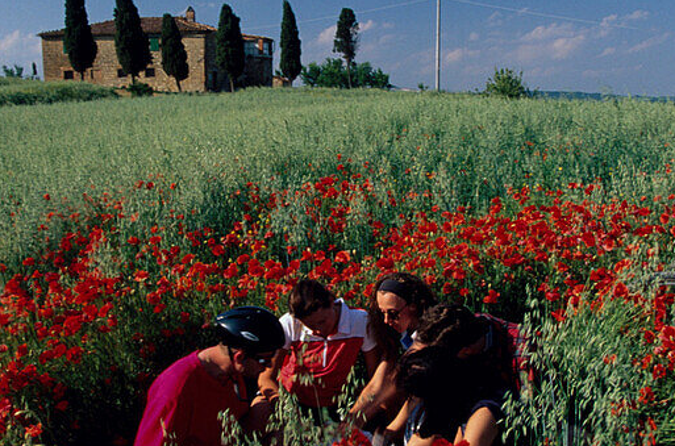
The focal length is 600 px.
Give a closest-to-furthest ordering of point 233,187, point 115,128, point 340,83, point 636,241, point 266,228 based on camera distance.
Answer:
point 636,241 → point 266,228 → point 233,187 → point 115,128 → point 340,83

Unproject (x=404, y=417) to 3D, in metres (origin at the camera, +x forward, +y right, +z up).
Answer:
(2.80, 0.33, -0.93)

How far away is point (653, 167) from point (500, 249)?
14.3 feet

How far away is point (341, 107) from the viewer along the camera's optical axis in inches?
652

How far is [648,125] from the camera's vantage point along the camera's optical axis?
9.86 m

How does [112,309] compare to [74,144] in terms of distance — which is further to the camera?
[74,144]

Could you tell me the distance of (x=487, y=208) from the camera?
5.88 metres

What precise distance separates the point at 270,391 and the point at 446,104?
14356 millimetres

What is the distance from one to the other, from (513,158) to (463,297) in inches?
166

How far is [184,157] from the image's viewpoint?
870cm

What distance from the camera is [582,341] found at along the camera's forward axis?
2.54 m

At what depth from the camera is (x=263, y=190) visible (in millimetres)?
6500

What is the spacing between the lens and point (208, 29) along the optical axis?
51.7 metres

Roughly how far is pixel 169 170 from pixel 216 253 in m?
3.47

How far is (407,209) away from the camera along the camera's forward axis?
5956 millimetres

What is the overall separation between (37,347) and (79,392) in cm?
34

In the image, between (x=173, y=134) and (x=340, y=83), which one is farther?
(x=340, y=83)

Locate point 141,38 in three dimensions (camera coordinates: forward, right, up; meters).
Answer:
(43.17, -13.31, 12.57)

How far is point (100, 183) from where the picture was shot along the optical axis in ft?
24.0

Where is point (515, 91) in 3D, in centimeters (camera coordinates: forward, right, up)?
(2031, 607, 441)

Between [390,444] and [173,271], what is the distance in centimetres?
208

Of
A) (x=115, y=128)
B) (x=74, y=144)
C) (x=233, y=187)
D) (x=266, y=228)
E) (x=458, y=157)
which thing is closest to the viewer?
(x=266, y=228)
